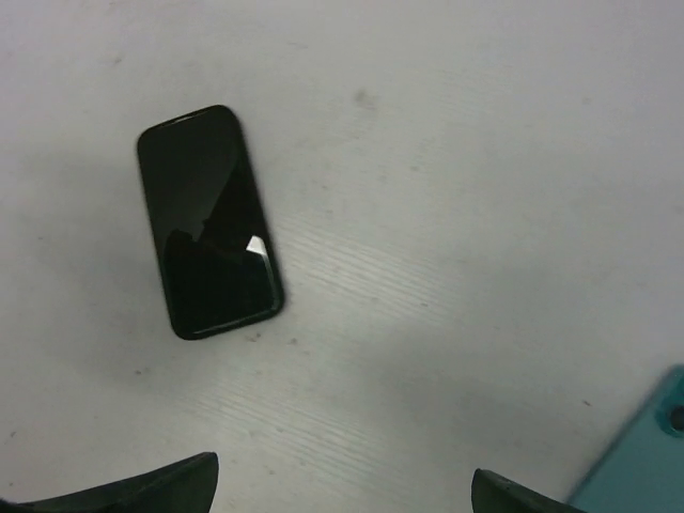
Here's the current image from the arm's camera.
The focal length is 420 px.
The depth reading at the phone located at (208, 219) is 25.1 cm.
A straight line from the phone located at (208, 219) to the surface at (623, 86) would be 24.7 cm long.
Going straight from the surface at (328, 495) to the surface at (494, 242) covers 18.2 cm.
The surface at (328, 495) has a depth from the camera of 25.5 cm.
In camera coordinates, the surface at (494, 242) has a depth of 24.0 cm.
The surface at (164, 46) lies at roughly 26.1 cm from the camera.
